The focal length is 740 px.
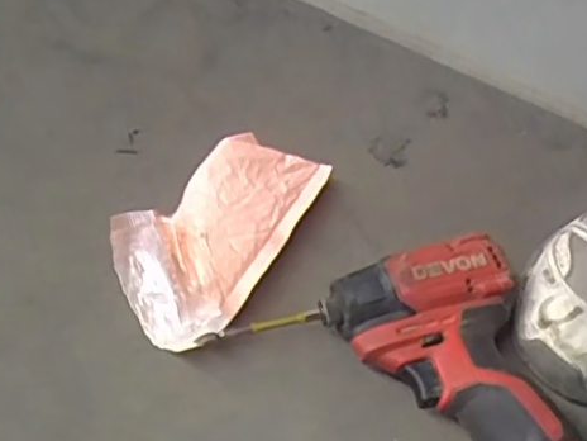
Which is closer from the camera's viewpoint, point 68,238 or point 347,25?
point 68,238

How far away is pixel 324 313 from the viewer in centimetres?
48.8

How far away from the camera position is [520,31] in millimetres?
764

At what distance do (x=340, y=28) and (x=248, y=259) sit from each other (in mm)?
331

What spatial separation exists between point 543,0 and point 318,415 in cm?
52.5

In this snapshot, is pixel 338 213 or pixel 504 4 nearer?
pixel 338 213

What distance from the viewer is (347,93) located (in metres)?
0.685

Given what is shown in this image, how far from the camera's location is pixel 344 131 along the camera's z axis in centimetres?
64.5

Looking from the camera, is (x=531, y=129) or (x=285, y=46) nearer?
(x=531, y=129)

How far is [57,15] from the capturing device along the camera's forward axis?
74.5 cm

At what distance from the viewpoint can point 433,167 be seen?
24.50 inches

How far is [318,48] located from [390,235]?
235 mm

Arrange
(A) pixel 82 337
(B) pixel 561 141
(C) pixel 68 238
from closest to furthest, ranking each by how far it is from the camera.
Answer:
(A) pixel 82 337 < (C) pixel 68 238 < (B) pixel 561 141

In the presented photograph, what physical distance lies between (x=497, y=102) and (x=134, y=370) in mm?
401

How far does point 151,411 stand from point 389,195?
0.257 meters

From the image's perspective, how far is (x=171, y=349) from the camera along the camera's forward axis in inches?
18.56

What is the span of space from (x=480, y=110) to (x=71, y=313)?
38.8 cm

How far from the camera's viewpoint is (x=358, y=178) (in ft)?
2.003

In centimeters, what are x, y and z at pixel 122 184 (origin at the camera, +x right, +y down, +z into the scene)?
(-14.0, -3.0, 59.7)

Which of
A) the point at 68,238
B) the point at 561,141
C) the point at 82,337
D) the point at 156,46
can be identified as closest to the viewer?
the point at 82,337

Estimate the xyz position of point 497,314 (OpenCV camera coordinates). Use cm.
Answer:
(12.8, 6.0, 48.6)

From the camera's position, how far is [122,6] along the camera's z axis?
0.779 metres

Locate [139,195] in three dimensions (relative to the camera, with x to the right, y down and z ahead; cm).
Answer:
(-12.5, -2.0, 59.6)
